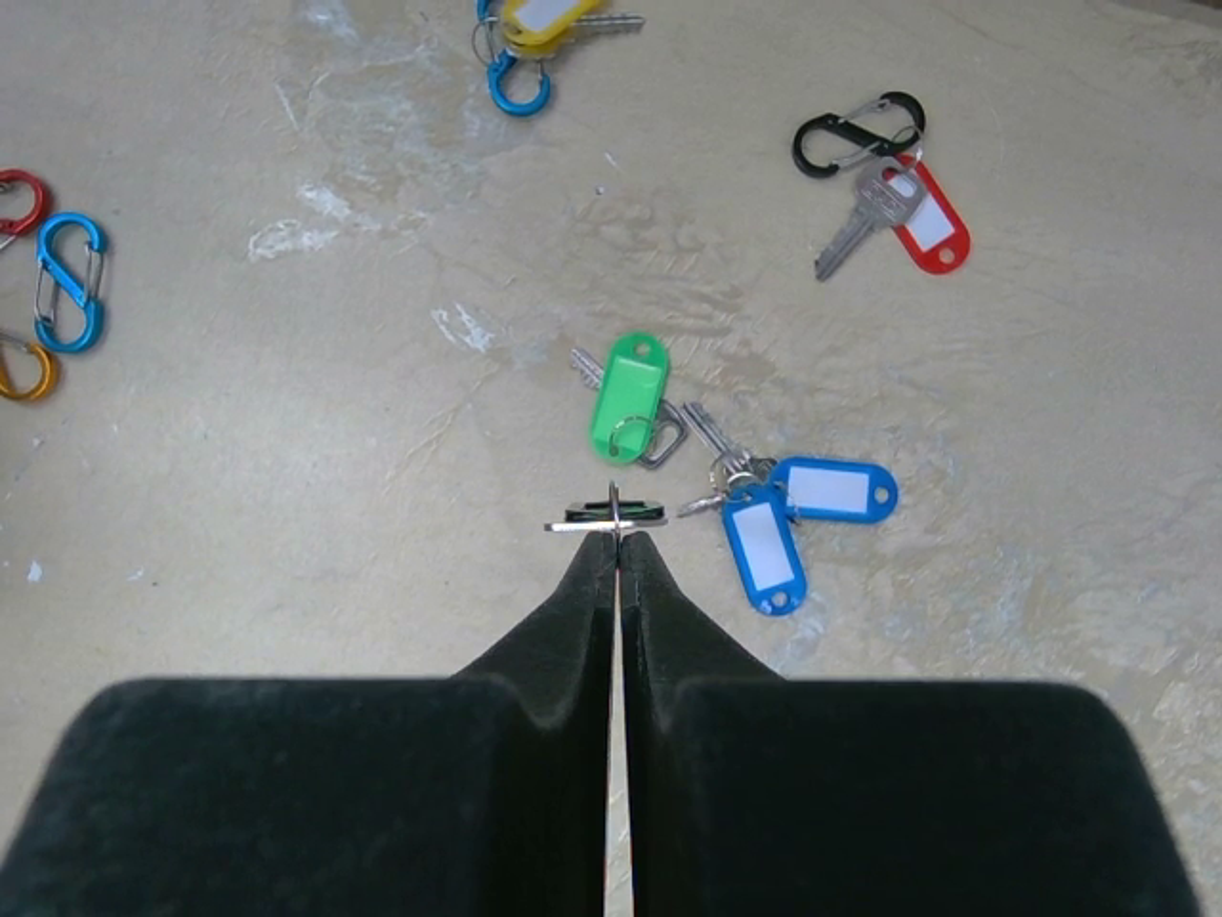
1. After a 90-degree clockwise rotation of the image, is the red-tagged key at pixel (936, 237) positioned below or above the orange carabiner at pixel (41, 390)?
below
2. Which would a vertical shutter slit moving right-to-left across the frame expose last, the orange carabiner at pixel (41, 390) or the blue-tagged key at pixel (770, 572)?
the orange carabiner
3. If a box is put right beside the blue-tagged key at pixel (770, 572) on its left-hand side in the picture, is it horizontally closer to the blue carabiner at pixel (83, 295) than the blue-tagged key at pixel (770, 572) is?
yes
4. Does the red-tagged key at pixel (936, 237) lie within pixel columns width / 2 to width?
yes
